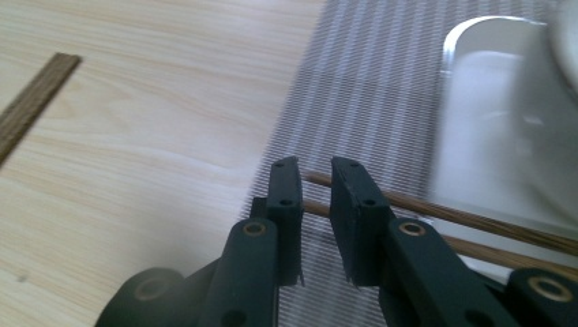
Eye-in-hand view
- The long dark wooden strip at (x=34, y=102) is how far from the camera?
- 0.186 m.
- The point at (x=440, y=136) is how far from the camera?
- 0.152 m.
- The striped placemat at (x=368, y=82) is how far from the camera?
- 0.173 m.
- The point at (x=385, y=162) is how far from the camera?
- 0.150 m.
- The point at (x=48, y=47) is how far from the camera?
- 0.213 m.
